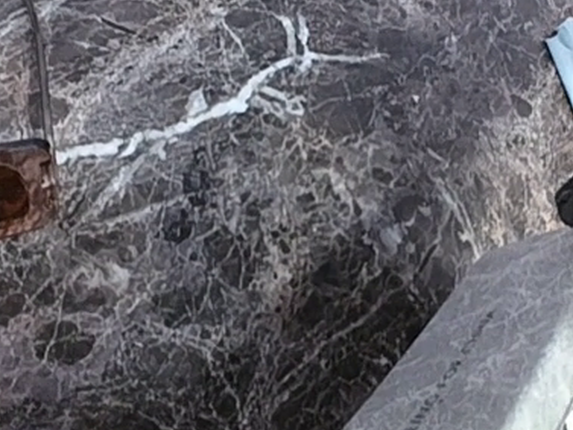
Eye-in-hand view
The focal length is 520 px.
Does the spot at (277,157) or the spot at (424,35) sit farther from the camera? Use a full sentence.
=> Comparing the spot at (277,157) with the spot at (424,35), the object at greater depth is the spot at (424,35).
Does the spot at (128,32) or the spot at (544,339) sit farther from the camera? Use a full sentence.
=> Comparing the spot at (128,32) with the spot at (544,339), the object at greater depth is the spot at (128,32).
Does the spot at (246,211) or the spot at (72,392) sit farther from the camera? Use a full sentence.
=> Comparing the spot at (246,211) with the spot at (72,392), the object at greater depth is the spot at (246,211).
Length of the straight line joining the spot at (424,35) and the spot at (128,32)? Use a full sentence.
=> From the spot at (424,35) to the spot at (128,32) it is 0.158 meters.
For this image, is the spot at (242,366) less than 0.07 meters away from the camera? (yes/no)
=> no
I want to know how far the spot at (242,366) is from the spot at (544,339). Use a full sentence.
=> The estimated distance from the spot at (544,339) to the spot at (242,366) is 0.099 meters.
